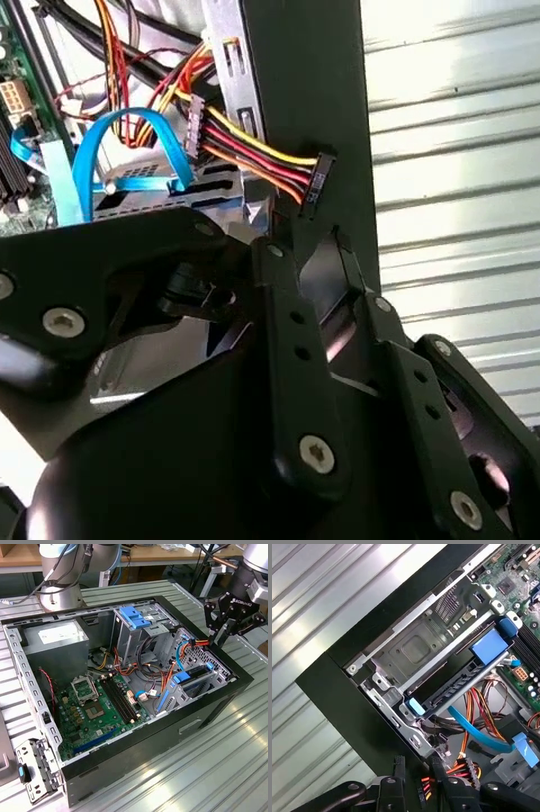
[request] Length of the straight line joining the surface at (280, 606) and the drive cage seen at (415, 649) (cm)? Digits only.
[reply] 22.7
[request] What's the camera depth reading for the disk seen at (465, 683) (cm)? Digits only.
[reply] 20.2
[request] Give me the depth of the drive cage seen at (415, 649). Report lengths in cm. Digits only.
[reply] 34.7
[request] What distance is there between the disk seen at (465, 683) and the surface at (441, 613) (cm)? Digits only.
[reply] 14.6
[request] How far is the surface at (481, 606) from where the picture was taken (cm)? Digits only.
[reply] 20.9
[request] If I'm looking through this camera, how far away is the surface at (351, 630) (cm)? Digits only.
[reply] 17.5
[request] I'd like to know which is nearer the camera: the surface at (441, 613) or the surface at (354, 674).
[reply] surface at (354, 674)
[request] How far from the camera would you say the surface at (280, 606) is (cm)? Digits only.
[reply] 35.1
